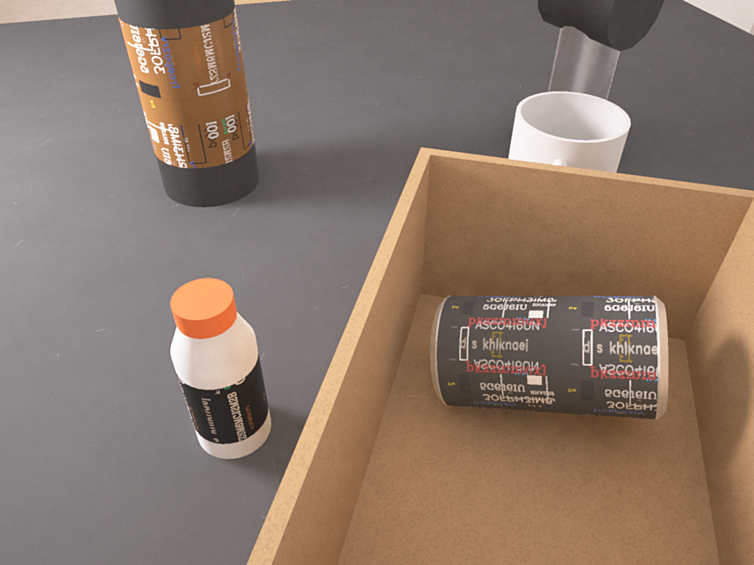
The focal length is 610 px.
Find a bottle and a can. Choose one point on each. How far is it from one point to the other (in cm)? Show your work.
Bottle: at (219, 369), depth ~ 30.7 cm
Can: at (552, 354), depth ~ 31.9 cm
Offset across the image ~ 17.0 cm
Depth offset = 31.9 - 30.7 = 1.2 cm
Straight-line distance = sqrt(offset across the image**2 + depth offset**2) = sqrt(17.0**2 + 1.2**2) = 17.0 cm
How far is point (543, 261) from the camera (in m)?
0.41
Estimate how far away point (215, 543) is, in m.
0.32
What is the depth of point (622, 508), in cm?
33.0
